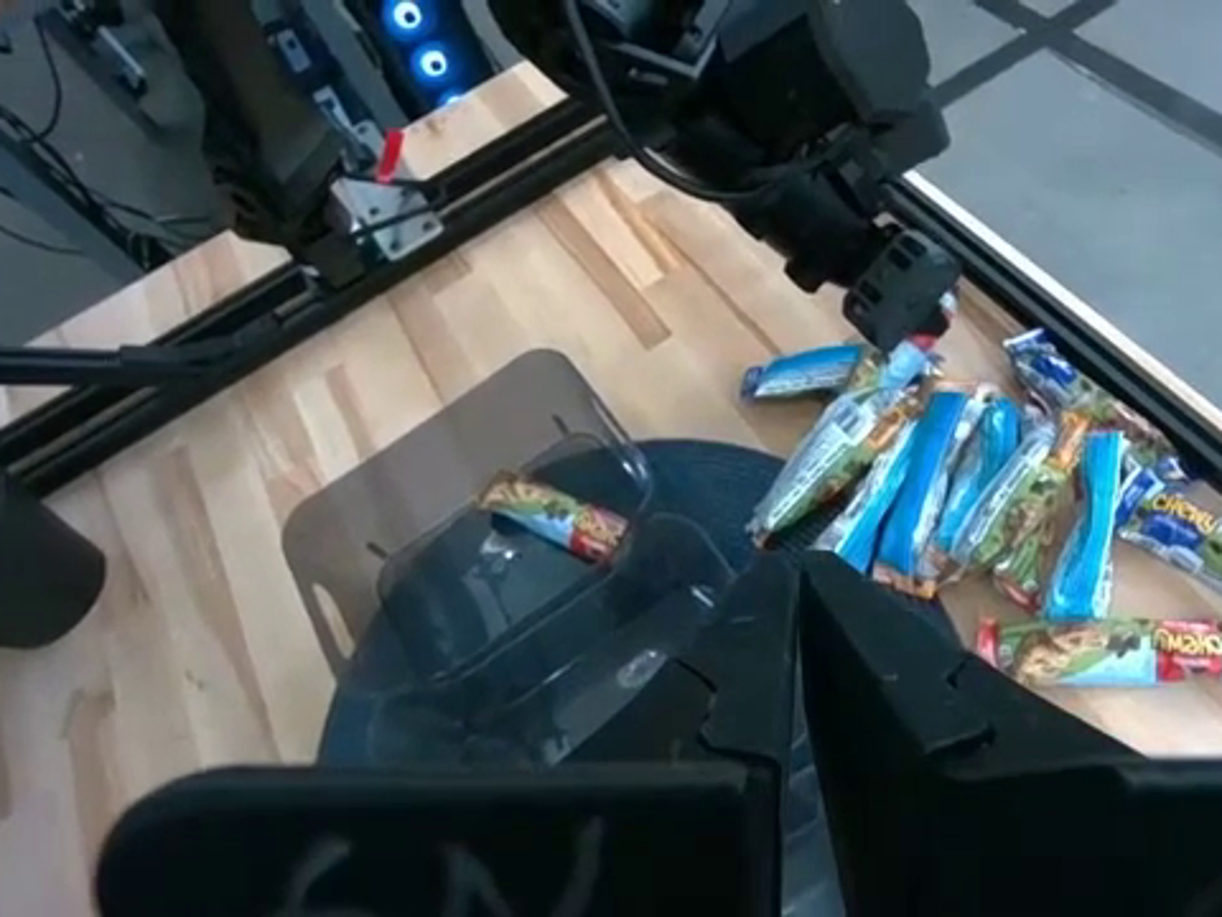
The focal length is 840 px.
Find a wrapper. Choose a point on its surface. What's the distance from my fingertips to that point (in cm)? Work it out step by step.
Where the fingertips would meet: pixel (811, 595), depth ≈ 10.9 cm
Wrapper: pixel (1123, 650), depth ≈ 41.7 cm
Forward = object depth - fingertip depth = 41.7 - 10.9 = 30.8 cm
Right of the fingertips ≈ 18.7 cm
Down from the fingertips ≈ 8.1 cm
Total distance = √(forward² + right² + down²) = √(30.8² + 18.7² + 8.1²) = 36.9 cm
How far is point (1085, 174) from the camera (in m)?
1.69
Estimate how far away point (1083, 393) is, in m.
0.48
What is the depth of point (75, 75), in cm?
203.2
